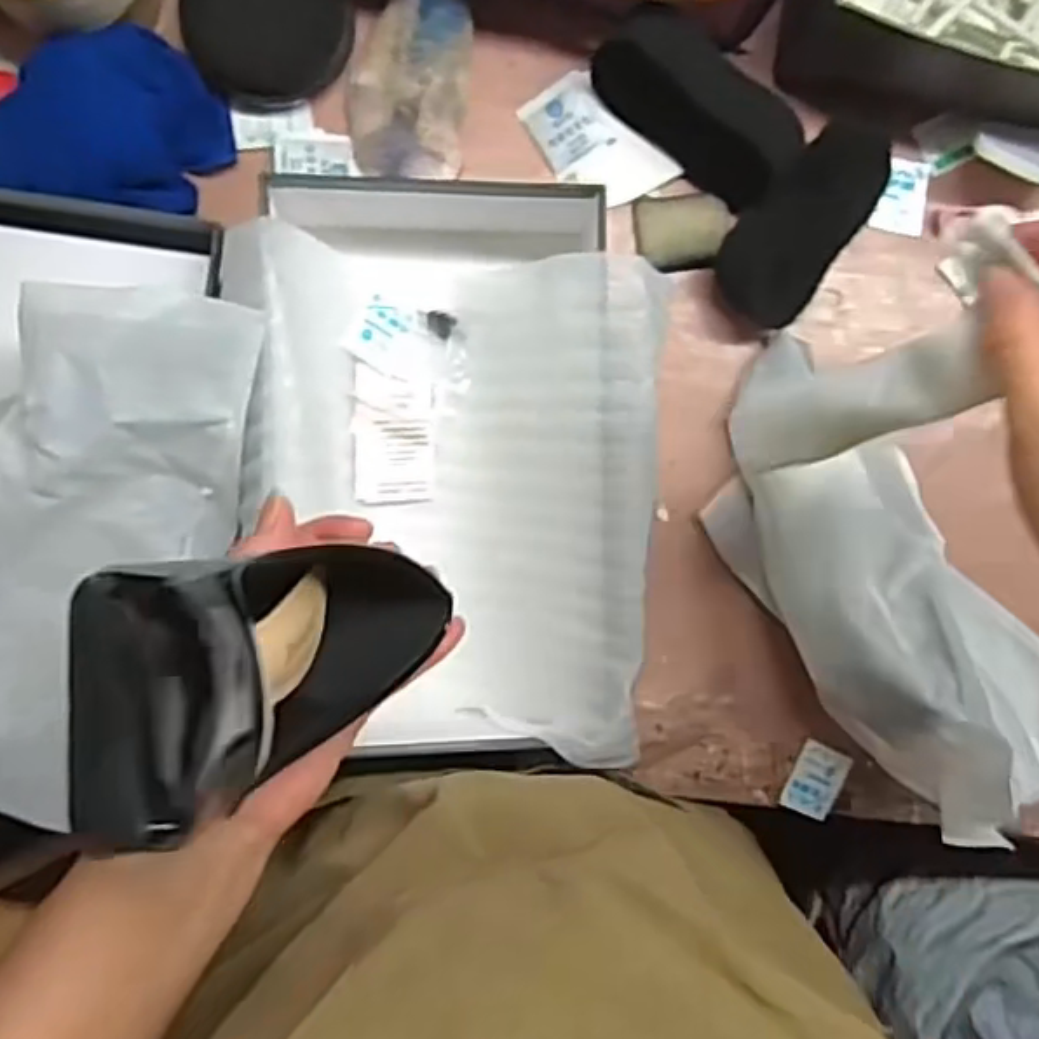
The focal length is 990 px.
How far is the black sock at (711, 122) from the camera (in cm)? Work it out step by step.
Opposite edges: (609, 36), (775, 180)
Actual size ≈ 12.8 cm
Size in pixels = sqrt((775 - 609)^2 + (180 - 36)^2) = 220 px
Depth = focal length * actual size / size in pixels = 990 * 12.8 / 220 = 57.6 cm
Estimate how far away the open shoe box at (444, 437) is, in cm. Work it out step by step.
Opposite edges: (440, 182), (440, 751)
Actual size ≈ 31.6 cm
Size in pixels = 751 - 182 = 569 px
Depth = focal length * actual size / size in pixels = 990 * 31.6 / 569 = 55.0 cm
